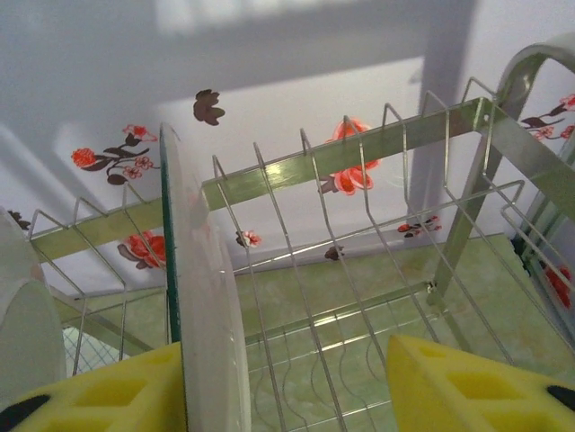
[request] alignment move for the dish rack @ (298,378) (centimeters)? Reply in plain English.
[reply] Correction is 1.0 cm to the right and 33.9 cm down.
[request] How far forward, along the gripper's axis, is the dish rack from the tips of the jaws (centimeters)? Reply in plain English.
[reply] Roughly 28.1 cm ahead of the tips.
